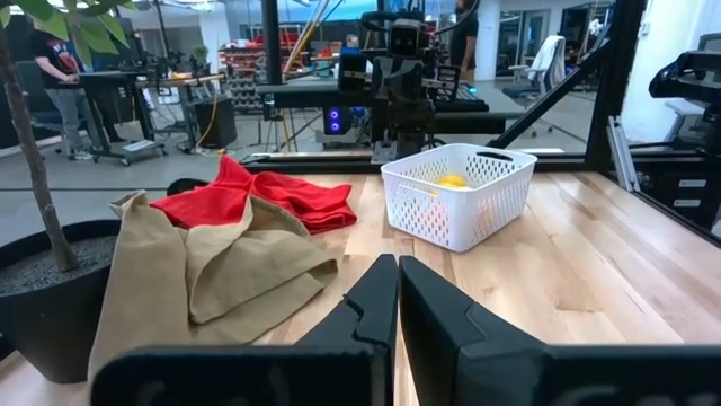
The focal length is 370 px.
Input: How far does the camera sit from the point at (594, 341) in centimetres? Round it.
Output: 27 centimeters.
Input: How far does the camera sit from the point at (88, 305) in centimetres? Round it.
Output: 26 centimeters.
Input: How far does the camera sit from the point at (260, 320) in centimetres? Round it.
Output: 31 centimeters.
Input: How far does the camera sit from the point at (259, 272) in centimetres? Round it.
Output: 34 centimeters.
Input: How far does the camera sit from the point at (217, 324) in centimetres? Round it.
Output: 30 centimeters.
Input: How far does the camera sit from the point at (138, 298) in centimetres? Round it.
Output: 26 centimeters.
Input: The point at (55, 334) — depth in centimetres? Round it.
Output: 25 centimeters.
